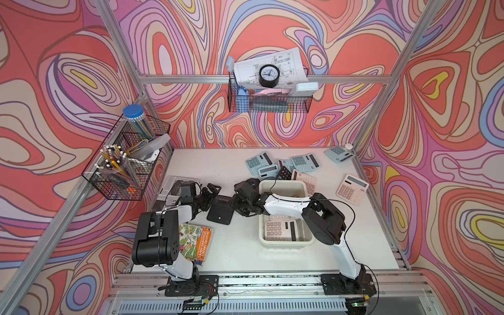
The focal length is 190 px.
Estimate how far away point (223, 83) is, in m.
0.96
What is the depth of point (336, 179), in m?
1.07
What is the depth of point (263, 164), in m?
1.11
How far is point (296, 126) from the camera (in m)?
1.16
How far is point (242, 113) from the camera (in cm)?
109.0
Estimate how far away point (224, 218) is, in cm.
91.8
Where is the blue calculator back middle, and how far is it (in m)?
(302, 163), 1.114 m
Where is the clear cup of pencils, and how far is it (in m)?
(113, 161), 0.570 m
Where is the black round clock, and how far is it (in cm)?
(269, 74), 80.0 cm
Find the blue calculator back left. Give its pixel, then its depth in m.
(254, 163), 1.131 m
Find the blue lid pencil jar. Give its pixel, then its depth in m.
(135, 113), 0.701 m
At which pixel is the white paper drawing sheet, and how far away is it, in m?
(289, 63), 0.842 m
